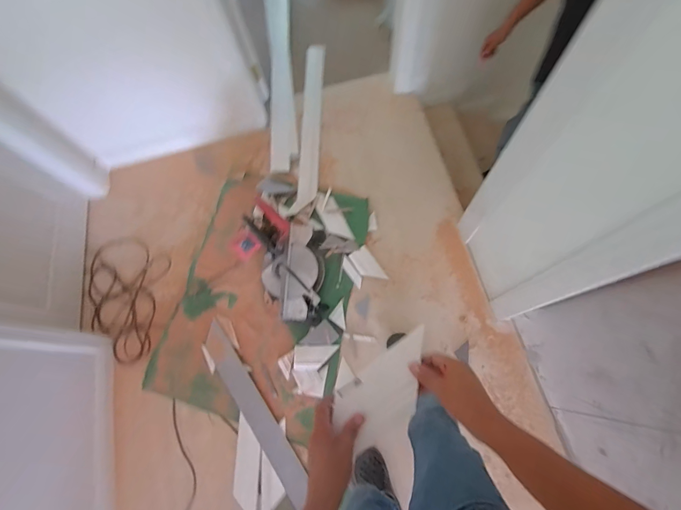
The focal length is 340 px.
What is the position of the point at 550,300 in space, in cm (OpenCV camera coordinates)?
(68.7, 15.0, 110.0)

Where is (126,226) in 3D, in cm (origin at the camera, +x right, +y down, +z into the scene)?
(-101.2, -13.3, 159.7)

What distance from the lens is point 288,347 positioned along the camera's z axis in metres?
1.43

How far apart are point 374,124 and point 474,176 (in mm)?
687

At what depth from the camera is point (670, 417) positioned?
79.2 cm

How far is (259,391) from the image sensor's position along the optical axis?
1.38m

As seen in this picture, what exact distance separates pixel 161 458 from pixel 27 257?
0.96 metres

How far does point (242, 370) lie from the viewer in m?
1.41

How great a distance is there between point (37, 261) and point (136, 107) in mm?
787

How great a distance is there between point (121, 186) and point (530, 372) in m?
2.03

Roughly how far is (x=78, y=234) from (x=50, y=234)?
0.12m

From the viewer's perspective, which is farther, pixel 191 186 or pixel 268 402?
pixel 191 186

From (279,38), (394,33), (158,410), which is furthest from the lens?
(279,38)

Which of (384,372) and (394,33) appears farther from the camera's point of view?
(394,33)

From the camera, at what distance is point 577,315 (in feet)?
3.33

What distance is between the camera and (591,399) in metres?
1.06

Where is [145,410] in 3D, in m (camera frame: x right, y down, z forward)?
(-0.784, 0.626, 1.355)

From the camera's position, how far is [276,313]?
57.55 inches

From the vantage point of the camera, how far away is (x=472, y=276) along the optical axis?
1.51 metres

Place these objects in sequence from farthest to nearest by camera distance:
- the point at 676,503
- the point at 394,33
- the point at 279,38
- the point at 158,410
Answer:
1. the point at 279,38
2. the point at 394,33
3. the point at 158,410
4. the point at 676,503

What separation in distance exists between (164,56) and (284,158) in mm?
651

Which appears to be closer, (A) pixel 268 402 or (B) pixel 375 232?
(A) pixel 268 402

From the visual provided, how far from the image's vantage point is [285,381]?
138.8 centimetres
